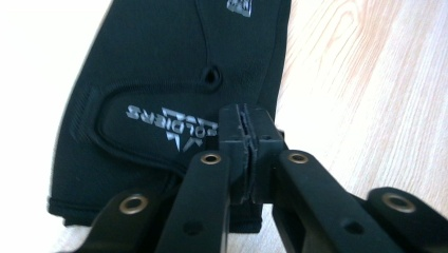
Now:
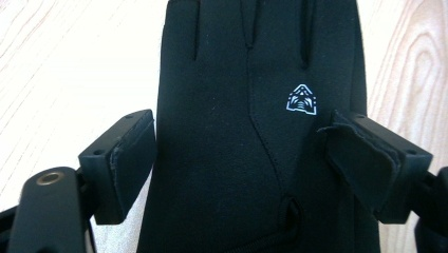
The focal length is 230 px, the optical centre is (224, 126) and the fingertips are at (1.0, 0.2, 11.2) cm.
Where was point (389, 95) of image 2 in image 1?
[314, 36]
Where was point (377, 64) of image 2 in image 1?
[310, 13]
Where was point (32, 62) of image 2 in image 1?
out of view
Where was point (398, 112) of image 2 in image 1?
[318, 48]
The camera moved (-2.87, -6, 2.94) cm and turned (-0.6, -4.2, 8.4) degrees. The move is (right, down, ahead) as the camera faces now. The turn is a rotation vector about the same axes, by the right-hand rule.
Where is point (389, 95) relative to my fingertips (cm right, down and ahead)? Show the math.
In image 1: (314, 36)
Lens distortion: small
Corrected for the turn = (314, 36) rotated by (0.6, 4.2, -8.4) degrees = (319, 17)
Parallax in y = 17 − 95 = -78 px
Pixels from centre = 17 − 126 = -109 px
Depth = (focal length × move down − pixels from centre × move ahead) / parallax = (230 × (-6) − (-109) × 2.94) / (-78) = (-1380 − (-320.46)) / (-78) = -1059.54 / (-78) = 13.6 cm
Right of the camera ≈ 9.9 cm
Down from the camera ≈ -1.9 cm
Offset = (right, down, depth) − fingertips = (9.9, -1.9, 13.6) − (1.0, 0.2, 11.2) = (8.9, -2.1, 2.4) cm
Is that point where the fingertips would close? no
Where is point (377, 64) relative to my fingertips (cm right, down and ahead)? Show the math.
In image 1: (310, 13)
Lens distortion: small
Corrected for the turn = (310, 13) rotated by (0.6, 4.2, -8.4) degrees = (312, -6)
Parallax in y = -6 − 64 = -70 px
Pixels from centre = -6 − 126 = -132 px
Depth = (focal length × move down − pixels from centre × move ahead) / parallax = (230 × (-6) − (-132) × 2.94) / (-70) = (-1380 − (-388.08)) / (-70) = -991.92 / (-70) = 14.2 cm
Right of the camera ≈ 9.6 cm
Down from the camera ≈ -3.9 cm
Offset = (right, down, depth) − fingertips = (9.6, -3.9, 14.2) − (1.0, 0.2, 11.2) = (8.6, -4.1, 3.0) cm
Is that point where the fingertips would close? no
